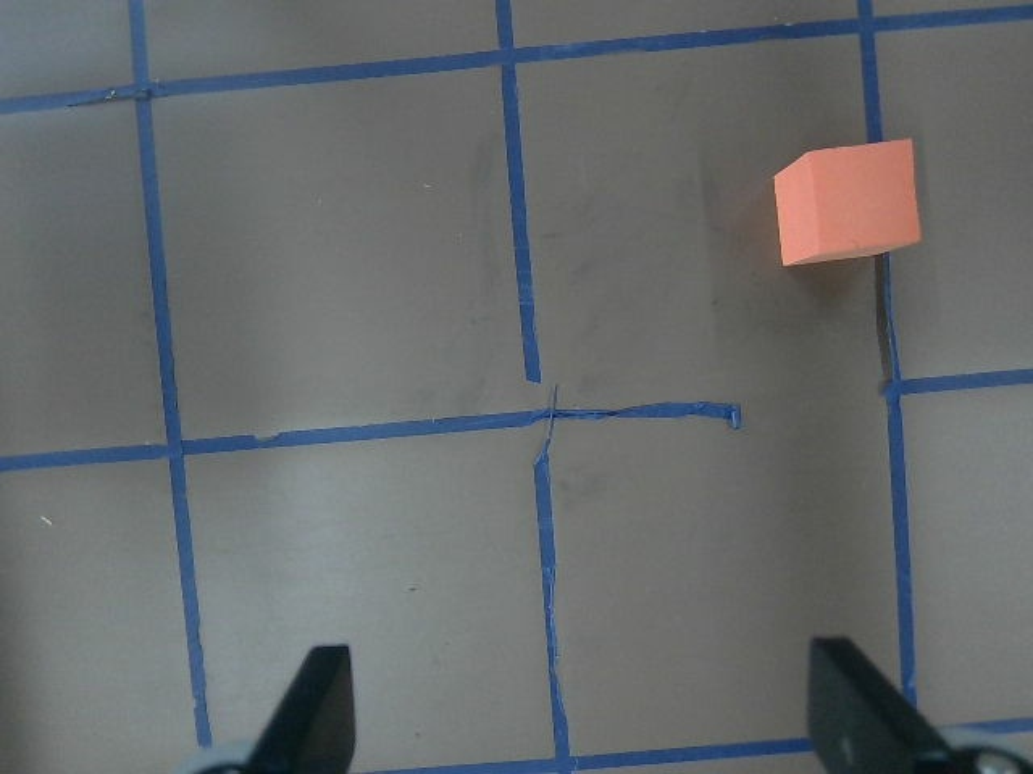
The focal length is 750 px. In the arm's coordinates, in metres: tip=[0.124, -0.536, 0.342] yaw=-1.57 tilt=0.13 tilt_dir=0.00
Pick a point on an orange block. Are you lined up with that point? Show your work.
Orange block: at (848, 202)
Spot straight below the gripper: (543, 487)
Offset right in the picture ≈ 0.178 m
Offset up in the picture ≈ 0.168 m
Picture right, in the arm's axes = (cos(yaw), sin(yaw)) = (cos(-1.57), sin(-1.57)) = (0.001, -1.000)
Picture up, in the arm's axes = (-sin(yaw), cos(yaw)) = (1.000, 0.001)
Move = offset right × picture right + offset up × picture up = 0.178 × (0.001, -1.000) + 0.168 × (1.000, 0.001) = (0.168, -0.178) m
Target = tip + move = (0.124, -0.536) + (0.168, -0.178) = (0.292, -0.714) m
Length of the move = √(0.168² + (-0.178)²) = 0.245 m
Lined up (within 0.02 m)? 0.245 ≥ 0.02, so no
